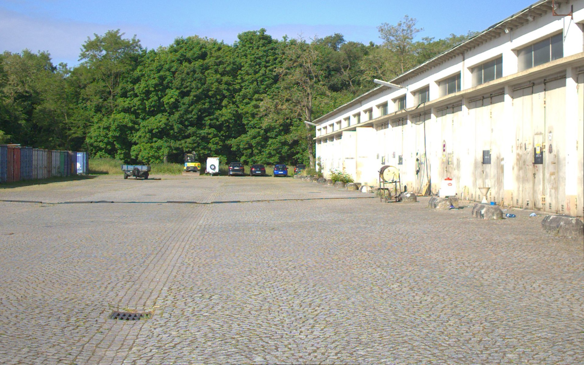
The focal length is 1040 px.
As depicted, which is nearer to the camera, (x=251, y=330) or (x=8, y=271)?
(x=251, y=330)

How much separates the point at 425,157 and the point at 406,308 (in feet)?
126

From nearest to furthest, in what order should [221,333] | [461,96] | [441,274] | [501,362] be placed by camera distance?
1. [501,362]
2. [221,333]
3. [441,274]
4. [461,96]

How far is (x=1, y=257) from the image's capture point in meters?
16.2

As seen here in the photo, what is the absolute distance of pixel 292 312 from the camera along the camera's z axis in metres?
10.7

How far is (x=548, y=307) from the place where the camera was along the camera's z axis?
34.7 ft

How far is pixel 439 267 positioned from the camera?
14.7 meters

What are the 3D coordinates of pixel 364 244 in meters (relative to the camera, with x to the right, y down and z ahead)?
(1.35, 1.17, 18.81)

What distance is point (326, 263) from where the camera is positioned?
611 inches

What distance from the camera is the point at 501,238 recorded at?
19.4 m

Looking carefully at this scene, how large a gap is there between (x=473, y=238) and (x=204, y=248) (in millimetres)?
5067

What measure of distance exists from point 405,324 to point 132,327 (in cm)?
270

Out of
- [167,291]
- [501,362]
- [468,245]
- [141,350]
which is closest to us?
[501,362]

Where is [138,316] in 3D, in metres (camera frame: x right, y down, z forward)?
(-1.64, 1.47, 11.24)

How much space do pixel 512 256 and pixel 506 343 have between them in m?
7.71

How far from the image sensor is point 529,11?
1151 inches

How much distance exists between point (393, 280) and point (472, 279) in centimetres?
99

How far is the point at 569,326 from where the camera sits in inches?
366

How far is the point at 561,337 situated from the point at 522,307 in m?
1.78

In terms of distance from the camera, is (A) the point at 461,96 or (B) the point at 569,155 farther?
(A) the point at 461,96

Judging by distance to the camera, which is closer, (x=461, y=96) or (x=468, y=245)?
(x=468, y=245)

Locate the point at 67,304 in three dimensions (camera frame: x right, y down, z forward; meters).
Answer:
(-2.41, 1.36, 11.29)

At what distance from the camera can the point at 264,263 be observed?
15756 mm
